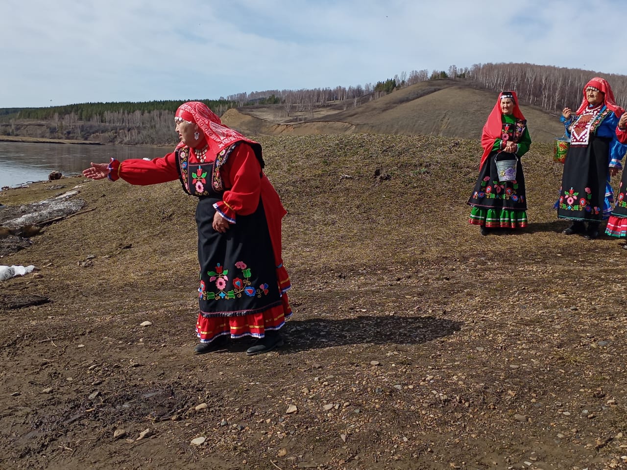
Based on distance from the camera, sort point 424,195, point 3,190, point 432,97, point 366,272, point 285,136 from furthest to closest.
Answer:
point 432,97
point 3,190
point 285,136
point 424,195
point 366,272

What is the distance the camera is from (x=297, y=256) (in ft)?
25.3

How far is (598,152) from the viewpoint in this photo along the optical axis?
734cm

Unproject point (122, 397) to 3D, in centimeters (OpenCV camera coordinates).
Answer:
(-137, 116, 376)

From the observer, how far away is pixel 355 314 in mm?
5250

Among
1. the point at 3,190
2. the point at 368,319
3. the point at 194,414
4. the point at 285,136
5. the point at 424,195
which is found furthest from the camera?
the point at 3,190

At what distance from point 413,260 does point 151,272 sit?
12.0 feet

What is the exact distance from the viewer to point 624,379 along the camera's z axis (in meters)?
3.41

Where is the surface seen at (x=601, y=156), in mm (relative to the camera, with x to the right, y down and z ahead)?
(4016, -1095, 7328)

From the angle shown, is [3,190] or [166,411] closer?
[166,411]

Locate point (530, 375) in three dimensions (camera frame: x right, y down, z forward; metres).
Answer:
(1.47, 0.95, 3.56)

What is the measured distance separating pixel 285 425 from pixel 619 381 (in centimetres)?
216

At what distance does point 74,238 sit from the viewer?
32.0 ft

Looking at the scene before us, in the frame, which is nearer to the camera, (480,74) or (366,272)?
(366,272)

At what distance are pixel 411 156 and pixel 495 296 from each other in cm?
738

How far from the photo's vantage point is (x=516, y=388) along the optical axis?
11.2ft

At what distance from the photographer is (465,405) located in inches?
127

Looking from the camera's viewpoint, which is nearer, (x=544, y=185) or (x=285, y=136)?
(x=544, y=185)

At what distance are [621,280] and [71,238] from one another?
28.8 feet

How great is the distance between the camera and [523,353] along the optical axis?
393 cm

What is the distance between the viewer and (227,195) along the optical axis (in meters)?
4.11

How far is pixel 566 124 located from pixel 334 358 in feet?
18.5

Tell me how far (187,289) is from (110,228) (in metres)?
4.42
